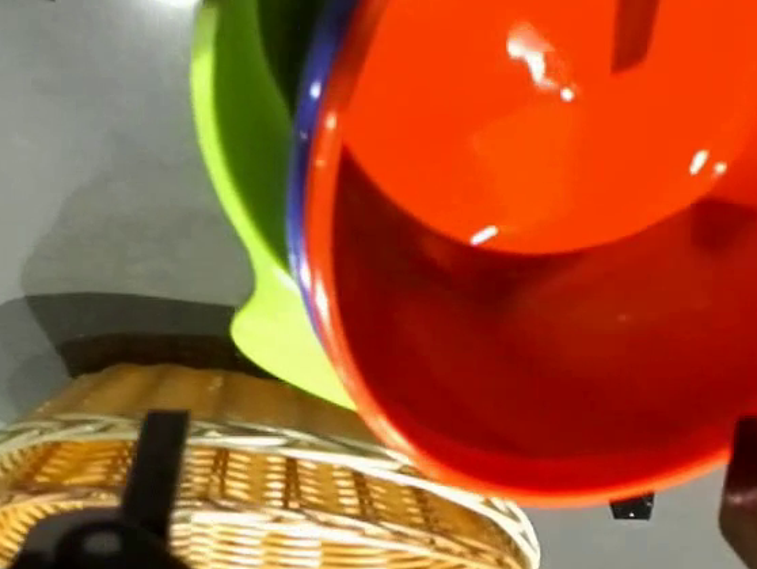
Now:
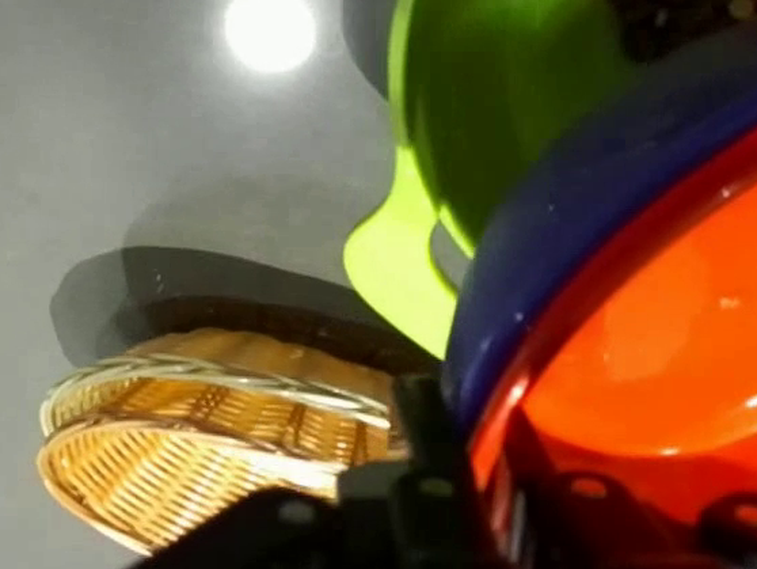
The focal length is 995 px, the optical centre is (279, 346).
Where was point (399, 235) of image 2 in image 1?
[284, 322]
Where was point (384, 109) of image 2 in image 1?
hidden
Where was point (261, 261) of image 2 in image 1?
[160, 295]
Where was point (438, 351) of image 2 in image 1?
[348, 404]
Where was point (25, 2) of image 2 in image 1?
out of view
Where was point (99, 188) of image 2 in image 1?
out of view
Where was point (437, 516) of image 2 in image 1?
on the gripper
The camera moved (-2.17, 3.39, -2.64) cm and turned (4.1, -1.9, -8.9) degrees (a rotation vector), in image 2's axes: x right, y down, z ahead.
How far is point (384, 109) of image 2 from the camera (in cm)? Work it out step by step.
Match in image 1: hidden, so can't triangulate
Depth by eye ≈ 30.5 cm
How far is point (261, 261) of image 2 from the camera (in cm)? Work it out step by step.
Match in image 1: (160, 295)
Lens distortion: small
Corrected for the turn = (160, 295) rotated by (-4.1, 1.9, 8.9) degrees = (197, 351)
Shift in y = 351 - 261 = 90 px
Pixels from centre = 351 - 346 = 5 px
Depth = (focal length × move down - pixels from centre × move ahead) / shift = (995 × 3.39 - 5 × (-2.64)) / 90 = (3373.05 - (-13.2)) / 90 = 3386.25 / 90 = 37.6 cm
